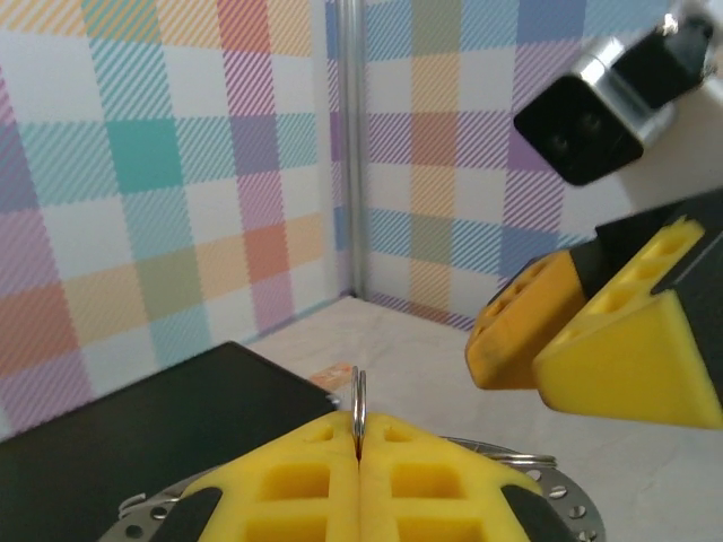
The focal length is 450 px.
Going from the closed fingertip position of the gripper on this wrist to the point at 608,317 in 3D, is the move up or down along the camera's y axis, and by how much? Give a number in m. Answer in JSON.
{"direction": "up", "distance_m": 0.024}

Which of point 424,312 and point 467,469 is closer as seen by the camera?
point 467,469

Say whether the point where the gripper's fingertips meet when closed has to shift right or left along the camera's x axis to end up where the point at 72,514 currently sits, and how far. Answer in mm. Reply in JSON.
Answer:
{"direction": "left", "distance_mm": 210}

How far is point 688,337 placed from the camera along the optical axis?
10.1 cm

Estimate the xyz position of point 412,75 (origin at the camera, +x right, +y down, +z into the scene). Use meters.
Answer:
(0.097, -0.332, 0.744)

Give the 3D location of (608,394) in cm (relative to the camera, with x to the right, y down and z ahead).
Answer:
(6.4, 3.1, 11.1)

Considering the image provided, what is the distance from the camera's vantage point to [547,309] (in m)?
0.17

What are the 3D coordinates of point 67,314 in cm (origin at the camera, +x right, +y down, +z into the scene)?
(-34.4, 5.0, 52.5)

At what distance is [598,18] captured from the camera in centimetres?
55.9

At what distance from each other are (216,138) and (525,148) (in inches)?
18.00

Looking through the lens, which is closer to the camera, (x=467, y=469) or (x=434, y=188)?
(x=467, y=469)

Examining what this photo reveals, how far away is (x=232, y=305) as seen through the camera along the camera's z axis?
2.335 feet

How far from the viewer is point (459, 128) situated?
0.72 meters

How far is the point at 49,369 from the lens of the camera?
52.0 centimetres

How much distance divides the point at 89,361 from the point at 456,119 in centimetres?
63.9

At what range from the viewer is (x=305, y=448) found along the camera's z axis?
0.245 ft

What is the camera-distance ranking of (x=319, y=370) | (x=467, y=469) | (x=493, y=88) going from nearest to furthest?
(x=467, y=469)
(x=319, y=370)
(x=493, y=88)

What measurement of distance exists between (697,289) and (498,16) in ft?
2.16

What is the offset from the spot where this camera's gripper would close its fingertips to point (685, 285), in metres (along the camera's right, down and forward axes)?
(0.076, -0.032, 0.010)

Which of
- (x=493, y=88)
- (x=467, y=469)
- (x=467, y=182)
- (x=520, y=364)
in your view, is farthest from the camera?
(x=467, y=182)

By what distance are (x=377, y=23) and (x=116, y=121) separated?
46.5cm

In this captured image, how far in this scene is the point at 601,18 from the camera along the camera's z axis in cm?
55.8

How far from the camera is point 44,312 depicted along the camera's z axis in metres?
0.51

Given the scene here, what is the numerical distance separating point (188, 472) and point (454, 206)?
57.8 centimetres

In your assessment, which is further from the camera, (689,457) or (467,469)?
(689,457)

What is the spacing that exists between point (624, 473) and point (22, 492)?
0.53 m

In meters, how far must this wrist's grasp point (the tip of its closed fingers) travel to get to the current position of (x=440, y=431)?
0.44
